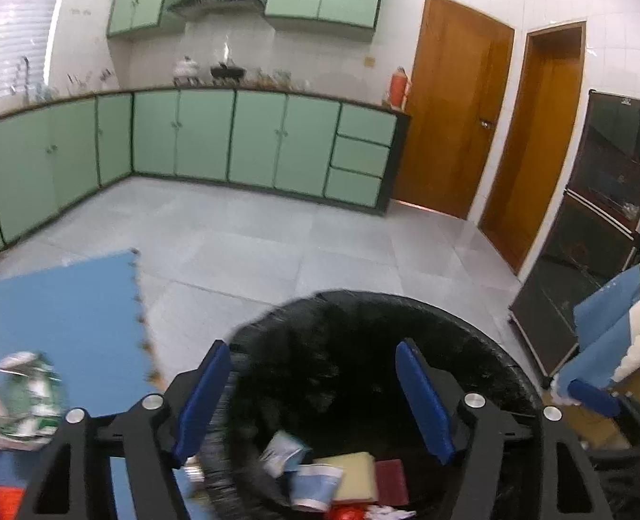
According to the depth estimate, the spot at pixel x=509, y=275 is 165.2 centimetres from the camera.
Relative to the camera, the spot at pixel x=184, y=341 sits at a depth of 83.0 centimetres.
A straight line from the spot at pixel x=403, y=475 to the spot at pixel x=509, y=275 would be 175.6 centimetres long.
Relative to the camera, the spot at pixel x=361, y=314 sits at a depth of 31.6 centimetres.
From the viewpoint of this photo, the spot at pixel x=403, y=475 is 33.5 centimetres away.
